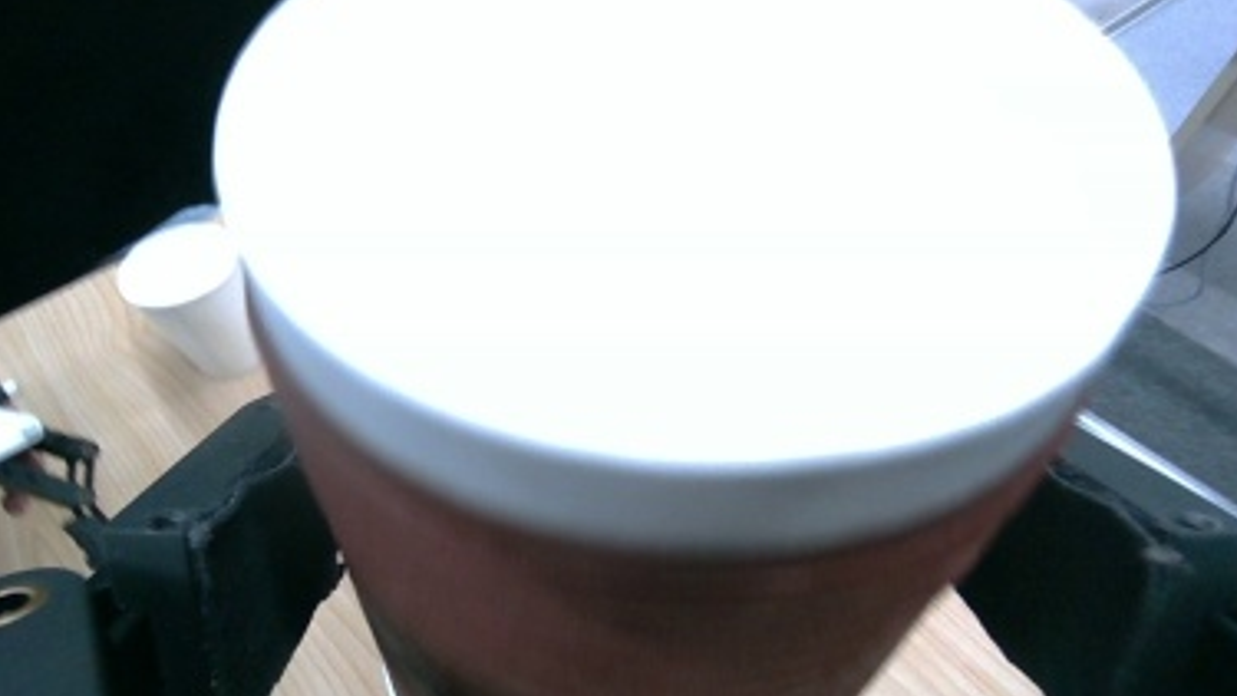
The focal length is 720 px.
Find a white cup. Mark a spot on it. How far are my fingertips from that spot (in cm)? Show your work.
Where the fingertips would meet: at (628, 420), depth ≈ 11.2 cm
White cup: at (179, 272), depth ≈ 48.4 cm
Ahead = object depth - fingertip depth = 48.4 - 11.2 = 37.2 cm
Right of the fingertips ≈ -27.5 cm
Down from the fingertips ≈ -7.9 cm
Total distance = √(ahead² + right² + down²) = √(37.2² + (-27.5)² + (-7.9)²) = 46.9 cm
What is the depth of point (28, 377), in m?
0.524
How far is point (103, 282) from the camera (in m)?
0.581
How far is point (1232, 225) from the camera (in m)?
1.413
